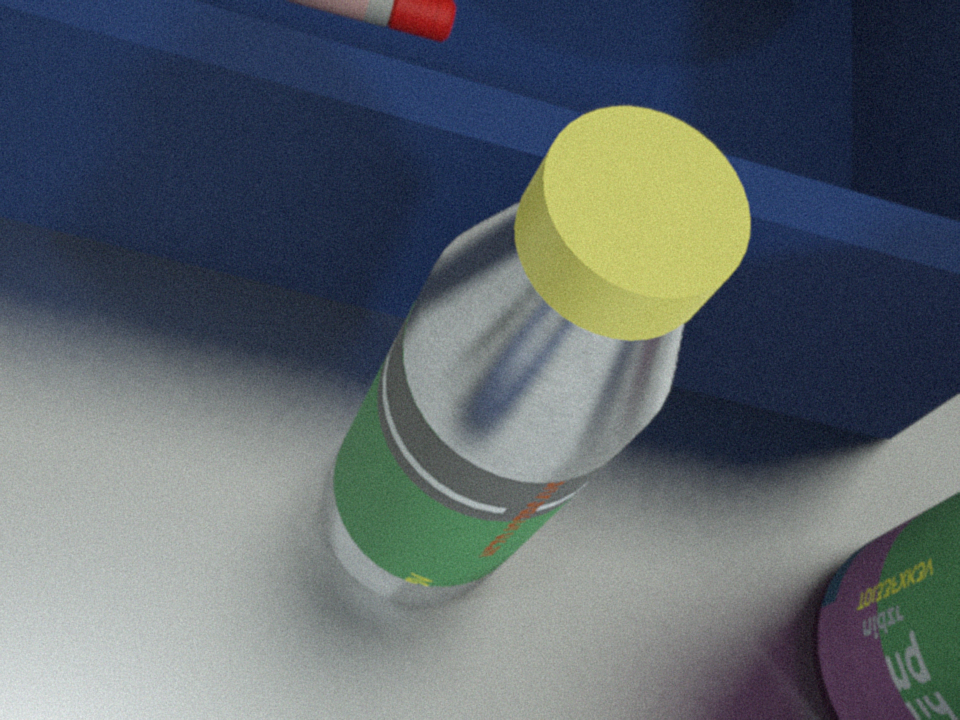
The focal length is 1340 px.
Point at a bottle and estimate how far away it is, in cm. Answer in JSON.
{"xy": [533, 354], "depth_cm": 19.5}
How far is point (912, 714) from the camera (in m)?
0.276
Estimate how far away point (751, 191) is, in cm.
26.4
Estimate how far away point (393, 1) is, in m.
0.293
